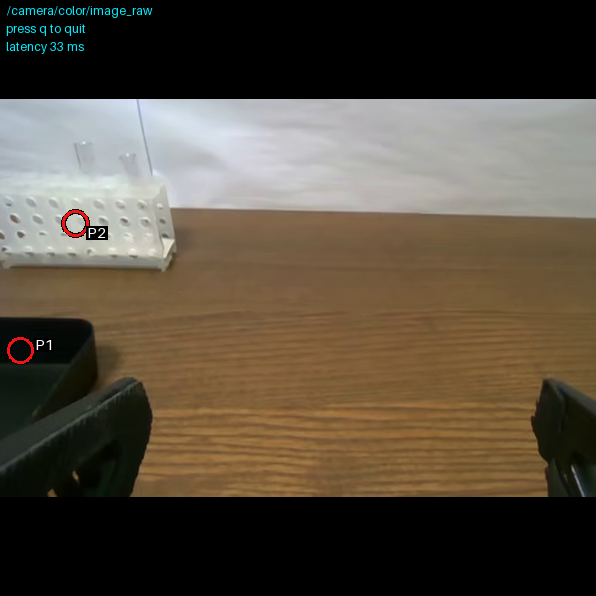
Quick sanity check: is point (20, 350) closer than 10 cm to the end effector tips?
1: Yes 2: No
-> 2
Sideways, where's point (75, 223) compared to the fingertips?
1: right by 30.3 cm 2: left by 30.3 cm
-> 2
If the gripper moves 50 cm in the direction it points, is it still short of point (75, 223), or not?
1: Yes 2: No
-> 2
